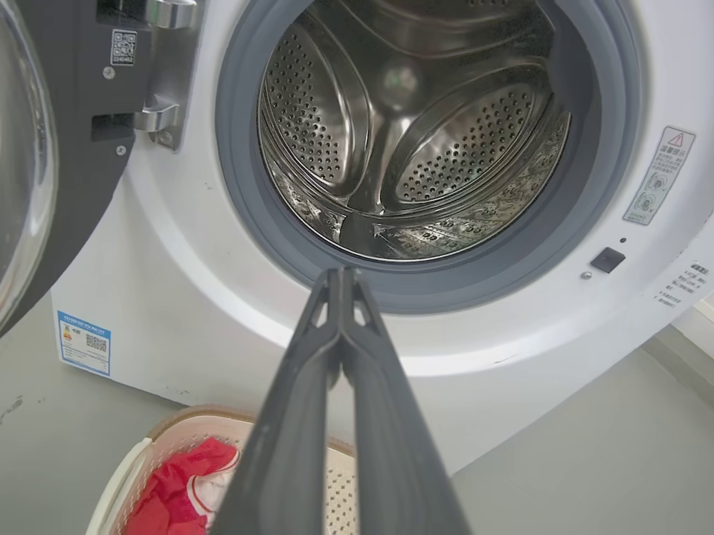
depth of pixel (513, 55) 59.6cm.
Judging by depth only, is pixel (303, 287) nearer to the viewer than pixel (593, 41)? Nope.
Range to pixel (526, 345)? 41.3cm.
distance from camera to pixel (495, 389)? 44.7cm.
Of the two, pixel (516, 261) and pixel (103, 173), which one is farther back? Pixel (516, 261).
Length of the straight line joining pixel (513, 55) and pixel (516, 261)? 42.6cm.
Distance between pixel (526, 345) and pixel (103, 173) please 43.4cm.
